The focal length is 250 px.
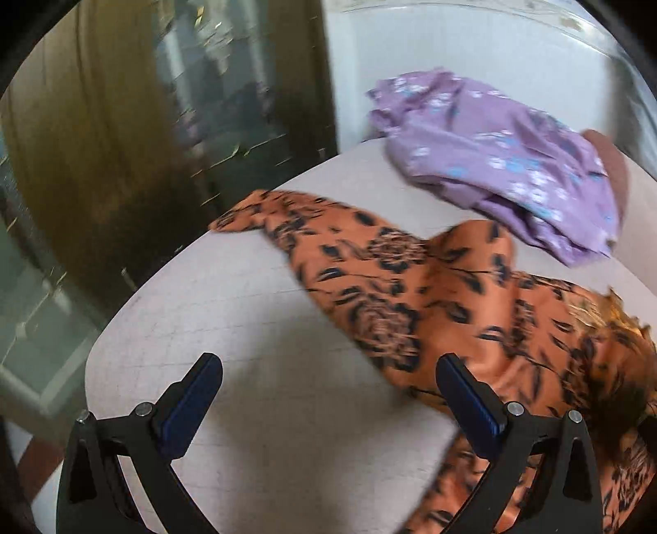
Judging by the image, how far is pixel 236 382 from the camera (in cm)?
17.4

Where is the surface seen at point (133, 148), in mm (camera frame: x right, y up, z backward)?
(-458, 314, -402)

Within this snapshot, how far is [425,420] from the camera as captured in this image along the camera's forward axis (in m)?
0.14

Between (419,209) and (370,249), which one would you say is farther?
(419,209)

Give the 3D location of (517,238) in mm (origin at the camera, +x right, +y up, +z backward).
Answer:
(269, 60, -276)

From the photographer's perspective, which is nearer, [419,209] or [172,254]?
[419,209]

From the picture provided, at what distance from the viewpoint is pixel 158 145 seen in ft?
1.47

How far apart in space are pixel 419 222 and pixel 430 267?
104 mm

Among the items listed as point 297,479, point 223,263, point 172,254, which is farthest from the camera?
point 172,254

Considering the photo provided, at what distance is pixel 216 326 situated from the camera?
8.53 inches

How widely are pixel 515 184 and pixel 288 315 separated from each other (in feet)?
1.10

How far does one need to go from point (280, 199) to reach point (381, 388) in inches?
11.21

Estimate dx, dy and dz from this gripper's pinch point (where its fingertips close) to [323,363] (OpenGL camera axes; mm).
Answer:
(-2, -27, -51)

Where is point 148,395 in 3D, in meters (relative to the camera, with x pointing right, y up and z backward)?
(-0.161, -0.104, -0.168)

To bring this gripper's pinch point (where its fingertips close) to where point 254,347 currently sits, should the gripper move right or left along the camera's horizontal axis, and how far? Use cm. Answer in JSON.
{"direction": "left", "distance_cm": 5.9}

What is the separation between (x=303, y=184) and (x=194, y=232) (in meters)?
0.40

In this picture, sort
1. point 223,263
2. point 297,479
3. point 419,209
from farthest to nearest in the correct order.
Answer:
point 419,209, point 223,263, point 297,479

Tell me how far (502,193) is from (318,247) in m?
0.26

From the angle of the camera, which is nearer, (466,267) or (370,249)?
(466,267)

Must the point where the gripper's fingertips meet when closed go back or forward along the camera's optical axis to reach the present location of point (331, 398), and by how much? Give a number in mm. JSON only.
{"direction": "forward", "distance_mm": 30}

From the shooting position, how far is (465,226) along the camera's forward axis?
20.8 centimetres

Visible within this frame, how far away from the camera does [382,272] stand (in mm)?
232

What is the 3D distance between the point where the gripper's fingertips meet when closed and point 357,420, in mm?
64

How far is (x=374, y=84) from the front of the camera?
71.9cm

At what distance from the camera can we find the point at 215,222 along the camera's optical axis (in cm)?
34.9

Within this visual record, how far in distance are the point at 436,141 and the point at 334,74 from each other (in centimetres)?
64.5

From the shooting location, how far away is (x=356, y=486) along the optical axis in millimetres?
114
